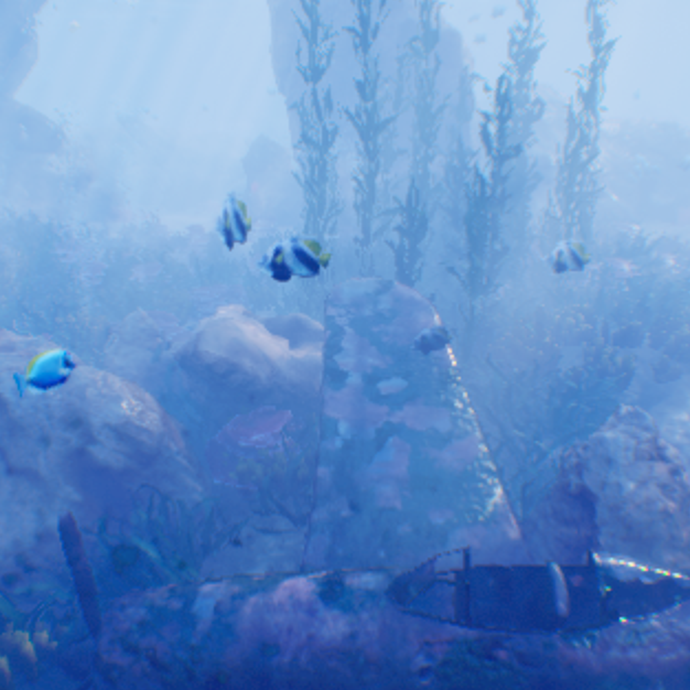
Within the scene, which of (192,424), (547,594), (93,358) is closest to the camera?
(547,594)

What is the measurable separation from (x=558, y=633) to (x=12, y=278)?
633 inches

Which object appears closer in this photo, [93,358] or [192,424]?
[192,424]

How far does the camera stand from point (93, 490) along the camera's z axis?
10.3 meters

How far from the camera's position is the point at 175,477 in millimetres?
10359

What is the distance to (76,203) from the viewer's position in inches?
1179

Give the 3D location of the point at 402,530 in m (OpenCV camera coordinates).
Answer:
(0.67, 2.27, 8.77)

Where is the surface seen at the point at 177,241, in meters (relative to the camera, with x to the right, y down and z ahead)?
(-6.21, -3.80, 25.42)

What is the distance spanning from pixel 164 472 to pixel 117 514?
102 cm

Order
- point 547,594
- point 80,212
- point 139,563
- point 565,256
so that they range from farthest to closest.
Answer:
point 80,212 > point 565,256 > point 139,563 > point 547,594

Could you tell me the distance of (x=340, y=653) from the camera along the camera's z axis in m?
6.37

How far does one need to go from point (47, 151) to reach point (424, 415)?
76.5 feet

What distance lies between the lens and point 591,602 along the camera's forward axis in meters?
6.89

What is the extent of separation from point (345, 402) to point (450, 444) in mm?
1653

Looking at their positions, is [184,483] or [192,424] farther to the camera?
[192,424]

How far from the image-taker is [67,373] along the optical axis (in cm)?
574

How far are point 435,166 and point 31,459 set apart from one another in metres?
17.7

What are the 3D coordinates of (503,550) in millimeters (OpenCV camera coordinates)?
(1816, 2384, 8405)

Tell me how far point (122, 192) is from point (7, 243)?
18.4 meters

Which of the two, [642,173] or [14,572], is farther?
[642,173]

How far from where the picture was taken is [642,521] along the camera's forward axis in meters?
7.71

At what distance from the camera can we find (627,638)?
6.08 m

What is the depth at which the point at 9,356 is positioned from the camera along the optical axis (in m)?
10.9
